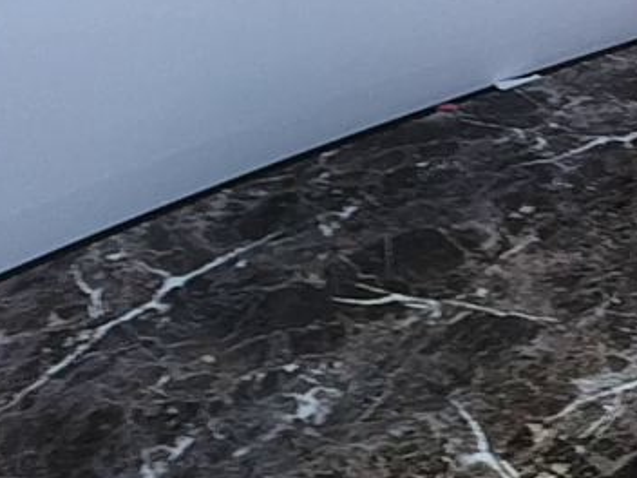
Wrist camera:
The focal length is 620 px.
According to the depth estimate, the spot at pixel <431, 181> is 0.562 m from the camera.
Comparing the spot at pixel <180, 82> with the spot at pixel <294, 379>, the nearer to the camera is the spot at pixel <294, 379>.
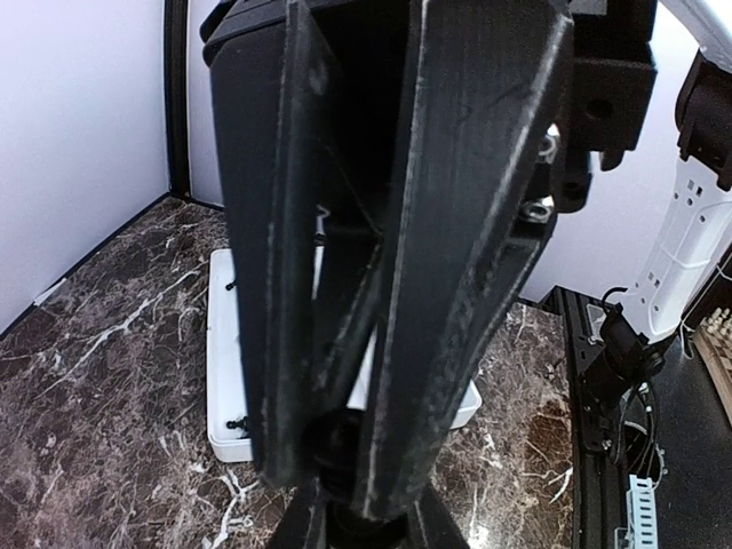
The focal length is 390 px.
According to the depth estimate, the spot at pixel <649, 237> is 0.521 m from the camera.
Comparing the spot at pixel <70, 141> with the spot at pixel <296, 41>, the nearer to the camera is the spot at pixel <296, 41>.
